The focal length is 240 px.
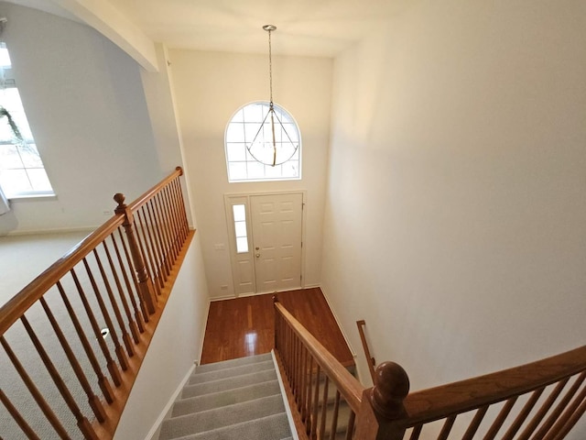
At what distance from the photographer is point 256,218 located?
4.23m

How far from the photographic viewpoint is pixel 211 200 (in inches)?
155

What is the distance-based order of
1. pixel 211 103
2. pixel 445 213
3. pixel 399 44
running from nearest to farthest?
pixel 445 213
pixel 399 44
pixel 211 103

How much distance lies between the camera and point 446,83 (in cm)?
164

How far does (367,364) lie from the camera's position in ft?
9.48

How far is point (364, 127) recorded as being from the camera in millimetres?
2826

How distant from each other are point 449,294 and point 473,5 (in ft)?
5.90

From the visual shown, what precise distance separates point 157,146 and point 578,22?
12.3 feet

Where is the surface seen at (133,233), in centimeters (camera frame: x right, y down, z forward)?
(-116, 10, 176)

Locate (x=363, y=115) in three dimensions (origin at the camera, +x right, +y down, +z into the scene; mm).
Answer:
(828, -1223, 2830)

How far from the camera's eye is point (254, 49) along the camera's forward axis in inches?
126

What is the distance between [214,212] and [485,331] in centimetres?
364

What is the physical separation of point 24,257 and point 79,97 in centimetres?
223

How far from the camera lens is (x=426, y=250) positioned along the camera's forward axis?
194cm

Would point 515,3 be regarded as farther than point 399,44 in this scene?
No

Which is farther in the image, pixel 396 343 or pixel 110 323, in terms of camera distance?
pixel 396 343

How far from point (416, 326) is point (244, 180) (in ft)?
10.2

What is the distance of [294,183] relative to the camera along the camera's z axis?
13.5 ft

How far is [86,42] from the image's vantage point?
10.4ft

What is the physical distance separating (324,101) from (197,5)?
211cm

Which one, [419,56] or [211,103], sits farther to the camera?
[211,103]

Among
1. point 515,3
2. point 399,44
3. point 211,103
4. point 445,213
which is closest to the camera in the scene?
point 515,3

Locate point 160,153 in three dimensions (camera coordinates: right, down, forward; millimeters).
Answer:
(-1791, -898, 3283)
